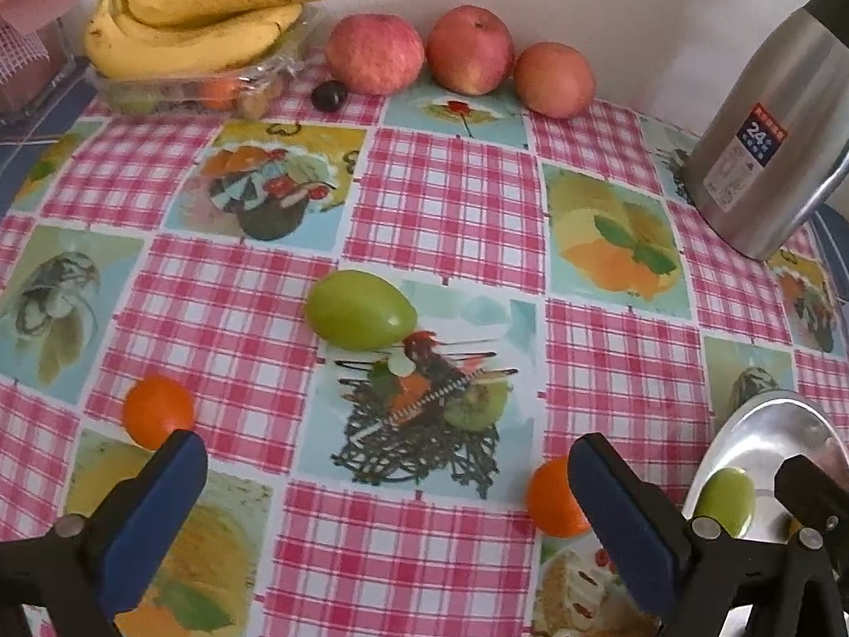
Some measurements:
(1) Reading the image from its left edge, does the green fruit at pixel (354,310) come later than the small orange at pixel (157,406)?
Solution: yes
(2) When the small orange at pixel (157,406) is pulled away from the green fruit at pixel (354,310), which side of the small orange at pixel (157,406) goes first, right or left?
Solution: left
